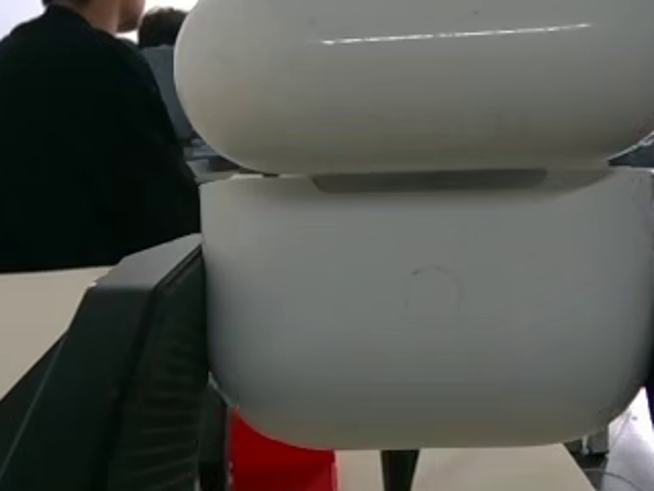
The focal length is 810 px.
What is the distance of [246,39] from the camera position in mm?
79

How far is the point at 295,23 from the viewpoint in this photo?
79 mm

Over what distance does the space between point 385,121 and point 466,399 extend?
0.03 m

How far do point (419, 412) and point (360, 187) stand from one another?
0.03 m

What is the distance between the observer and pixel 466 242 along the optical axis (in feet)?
0.27

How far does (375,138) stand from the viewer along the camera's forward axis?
8.0 centimetres

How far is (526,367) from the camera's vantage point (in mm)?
82

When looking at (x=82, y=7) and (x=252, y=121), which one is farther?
(x=82, y=7)

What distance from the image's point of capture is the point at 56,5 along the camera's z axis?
3.505 ft

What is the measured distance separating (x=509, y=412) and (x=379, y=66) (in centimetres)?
3.8

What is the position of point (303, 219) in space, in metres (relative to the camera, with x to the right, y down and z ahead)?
(-0.003, -0.003, 0.086)

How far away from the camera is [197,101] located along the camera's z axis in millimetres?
83

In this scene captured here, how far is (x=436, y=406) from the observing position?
0.279ft

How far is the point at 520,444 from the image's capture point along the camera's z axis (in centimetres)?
8.8

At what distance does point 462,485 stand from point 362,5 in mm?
294

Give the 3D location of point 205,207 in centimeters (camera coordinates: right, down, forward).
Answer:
(-1.4, -0.4, 9.3)

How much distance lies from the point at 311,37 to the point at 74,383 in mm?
38

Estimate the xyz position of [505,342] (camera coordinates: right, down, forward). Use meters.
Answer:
(0.018, 0.010, 0.083)

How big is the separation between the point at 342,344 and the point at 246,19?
3.5cm

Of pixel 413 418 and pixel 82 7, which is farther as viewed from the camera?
pixel 82 7
